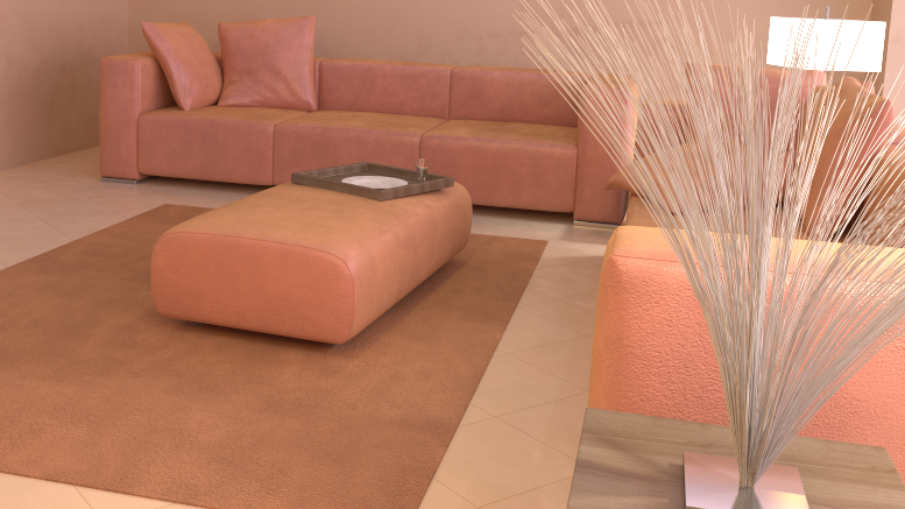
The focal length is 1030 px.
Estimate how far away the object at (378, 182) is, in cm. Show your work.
Opposite edges: (341, 180), (407, 184)
True size ~ 23.9 cm
Size in the image = sqrt((407 - 341)**2 + (184 - 180)**2) = 66 px
Distance from the camera = focal length * true size / size in the image = 1030 * 23.9 / 66 = 373.0 cm
